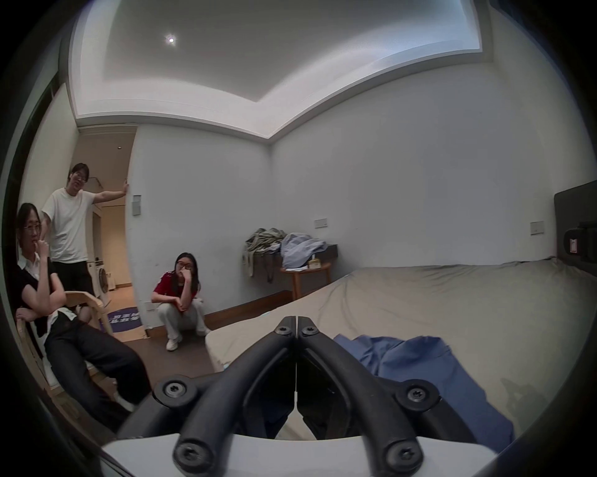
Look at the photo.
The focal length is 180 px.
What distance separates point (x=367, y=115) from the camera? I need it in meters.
1.42 meters
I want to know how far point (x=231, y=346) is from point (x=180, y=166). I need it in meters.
1.89 meters
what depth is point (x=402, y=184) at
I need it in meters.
1.31 meters
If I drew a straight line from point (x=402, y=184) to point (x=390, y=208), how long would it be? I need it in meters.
0.23 meters
